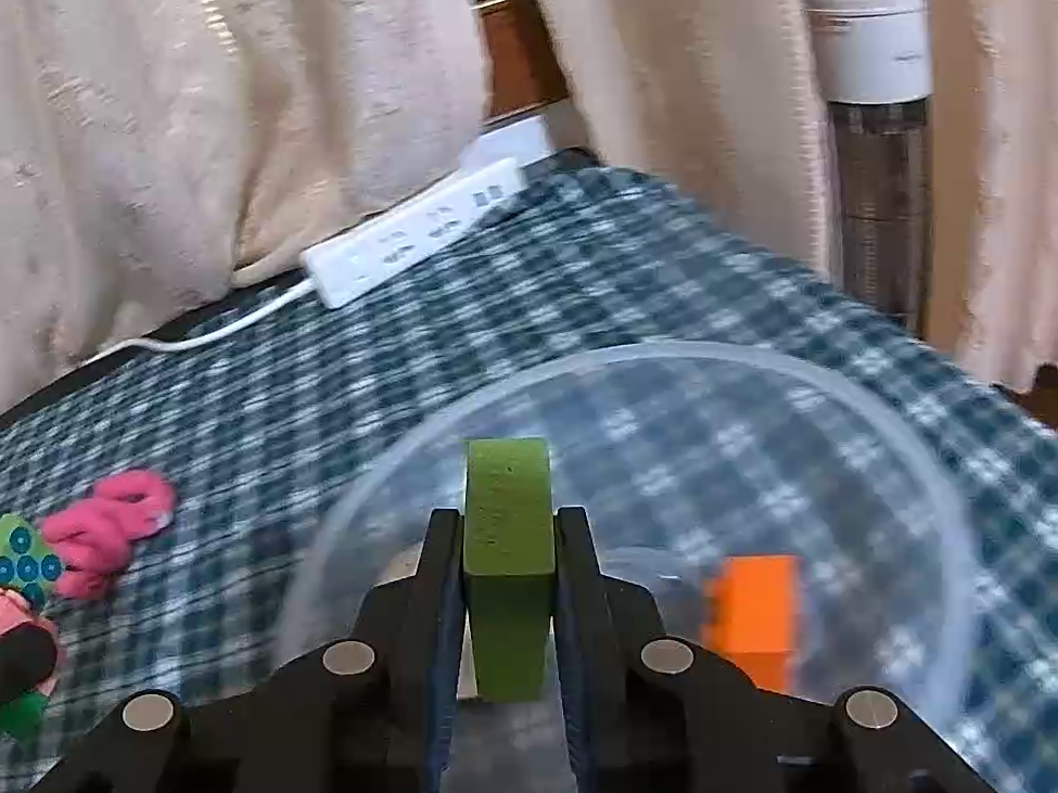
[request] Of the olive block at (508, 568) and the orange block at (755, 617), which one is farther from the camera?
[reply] The orange block
